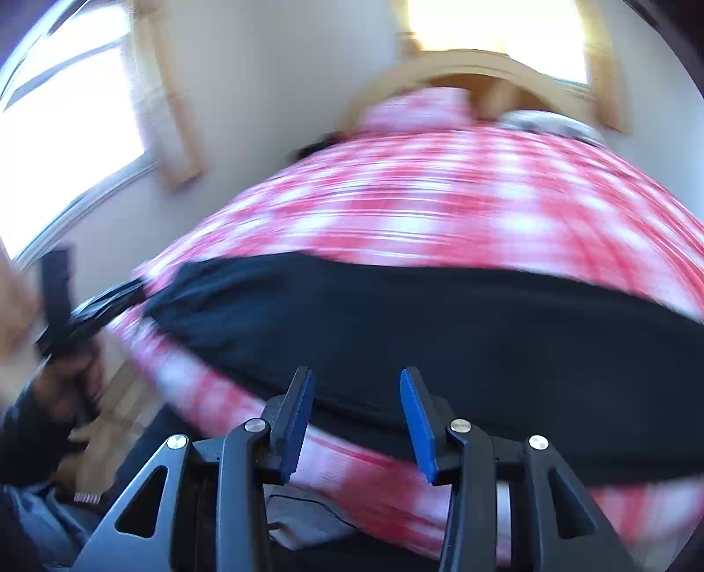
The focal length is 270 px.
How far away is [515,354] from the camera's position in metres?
0.14

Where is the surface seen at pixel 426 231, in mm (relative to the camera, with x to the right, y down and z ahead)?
(88, -86, 318)

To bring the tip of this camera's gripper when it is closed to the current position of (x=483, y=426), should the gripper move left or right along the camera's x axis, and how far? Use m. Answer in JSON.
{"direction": "right", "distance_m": 0.067}

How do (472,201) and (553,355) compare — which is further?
(472,201)

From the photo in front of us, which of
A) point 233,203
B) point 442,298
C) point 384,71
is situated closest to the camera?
point 442,298

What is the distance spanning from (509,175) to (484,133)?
2.198ft

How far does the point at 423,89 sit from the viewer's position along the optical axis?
3.504ft

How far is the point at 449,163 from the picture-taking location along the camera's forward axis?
543 mm

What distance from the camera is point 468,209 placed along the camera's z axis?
342 mm

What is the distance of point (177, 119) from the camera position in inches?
37.09

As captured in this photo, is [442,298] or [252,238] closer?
[442,298]

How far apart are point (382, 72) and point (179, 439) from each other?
2.02m

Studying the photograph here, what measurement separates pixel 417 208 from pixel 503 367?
298mm

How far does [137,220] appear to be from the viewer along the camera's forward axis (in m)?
1.03

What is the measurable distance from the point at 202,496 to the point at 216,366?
6.90 inches

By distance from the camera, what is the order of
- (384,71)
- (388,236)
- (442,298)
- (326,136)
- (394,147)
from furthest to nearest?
(326,136)
(384,71)
(394,147)
(388,236)
(442,298)

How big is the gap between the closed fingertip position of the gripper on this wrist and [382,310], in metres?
0.08

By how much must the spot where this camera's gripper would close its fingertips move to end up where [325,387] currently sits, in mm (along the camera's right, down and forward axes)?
(-20, 19, 39)

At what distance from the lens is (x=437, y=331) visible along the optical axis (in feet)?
0.56

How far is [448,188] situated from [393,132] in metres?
0.96

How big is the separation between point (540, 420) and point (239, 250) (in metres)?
0.43

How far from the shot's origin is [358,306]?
0.21m

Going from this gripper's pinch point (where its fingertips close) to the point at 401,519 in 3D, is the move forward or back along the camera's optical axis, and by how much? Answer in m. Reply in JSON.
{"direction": "back", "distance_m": 0.022}

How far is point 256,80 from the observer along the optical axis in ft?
4.74

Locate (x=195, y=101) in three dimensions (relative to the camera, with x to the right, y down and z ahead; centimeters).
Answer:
(-99.1, -124.0, 110.3)

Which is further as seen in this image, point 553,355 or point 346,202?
point 346,202

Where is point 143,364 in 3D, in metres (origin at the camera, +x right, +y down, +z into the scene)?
(-0.263, 0.077, 0.253)
